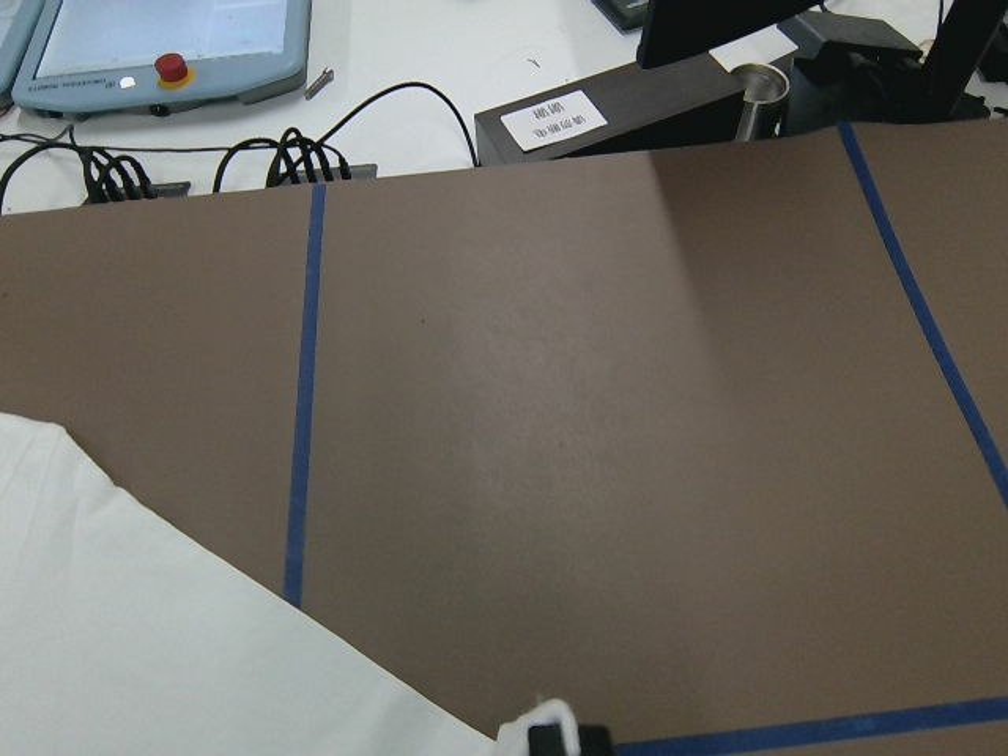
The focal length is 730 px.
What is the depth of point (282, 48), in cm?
75.6
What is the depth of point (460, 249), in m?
0.513
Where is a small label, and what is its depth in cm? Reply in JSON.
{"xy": [558, 118], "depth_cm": 63.1}
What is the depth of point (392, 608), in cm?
38.7
